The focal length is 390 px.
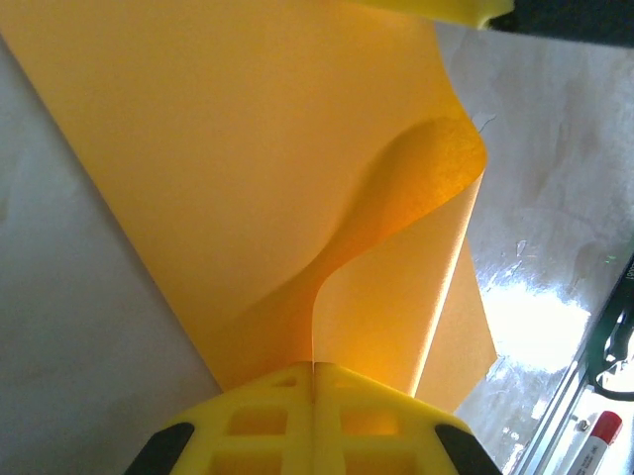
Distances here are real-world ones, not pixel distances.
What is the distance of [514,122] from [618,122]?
14.3 centimetres

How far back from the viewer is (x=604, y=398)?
347 millimetres

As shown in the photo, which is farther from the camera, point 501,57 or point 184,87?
point 501,57

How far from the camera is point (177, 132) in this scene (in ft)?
0.231

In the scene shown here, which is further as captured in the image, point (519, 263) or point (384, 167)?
point (519, 263)

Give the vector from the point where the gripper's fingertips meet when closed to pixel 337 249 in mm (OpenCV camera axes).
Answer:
(6, -32, 7)

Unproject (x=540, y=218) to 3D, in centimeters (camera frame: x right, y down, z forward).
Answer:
(11.2, -1.1, 18.8)

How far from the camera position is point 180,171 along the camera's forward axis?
2.85 inches

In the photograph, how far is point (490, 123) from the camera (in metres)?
0.141

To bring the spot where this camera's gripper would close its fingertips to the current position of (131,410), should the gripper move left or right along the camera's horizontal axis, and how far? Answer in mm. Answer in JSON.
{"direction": "left", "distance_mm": 36}

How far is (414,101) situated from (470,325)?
0.097 metres

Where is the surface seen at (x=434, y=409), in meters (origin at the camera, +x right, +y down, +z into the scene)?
(0.022, 0.030, 0.070)

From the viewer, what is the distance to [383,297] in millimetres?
116

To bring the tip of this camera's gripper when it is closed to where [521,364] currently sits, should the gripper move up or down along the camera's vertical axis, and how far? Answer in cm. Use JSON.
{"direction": "down", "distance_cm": 3.3}

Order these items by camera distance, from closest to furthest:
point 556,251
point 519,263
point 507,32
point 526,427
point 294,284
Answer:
point 507,32, point 294,284, point 519,263, point 556,251, point 526,427

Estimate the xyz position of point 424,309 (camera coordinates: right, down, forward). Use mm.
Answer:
(38, 23, 130)

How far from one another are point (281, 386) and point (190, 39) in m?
0.068

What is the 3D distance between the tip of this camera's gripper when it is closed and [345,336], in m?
0.018

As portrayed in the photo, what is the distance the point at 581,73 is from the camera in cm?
18.7

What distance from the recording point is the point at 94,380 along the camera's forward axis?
7.0 cm

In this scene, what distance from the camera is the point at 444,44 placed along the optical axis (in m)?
0.115

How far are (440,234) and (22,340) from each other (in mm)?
113

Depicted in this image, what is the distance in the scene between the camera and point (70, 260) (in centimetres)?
6.4

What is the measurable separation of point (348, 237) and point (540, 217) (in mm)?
133

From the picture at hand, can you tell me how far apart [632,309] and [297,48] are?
378 mm

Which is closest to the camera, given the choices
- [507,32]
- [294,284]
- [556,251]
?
[507,32]

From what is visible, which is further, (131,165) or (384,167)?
(384,167)
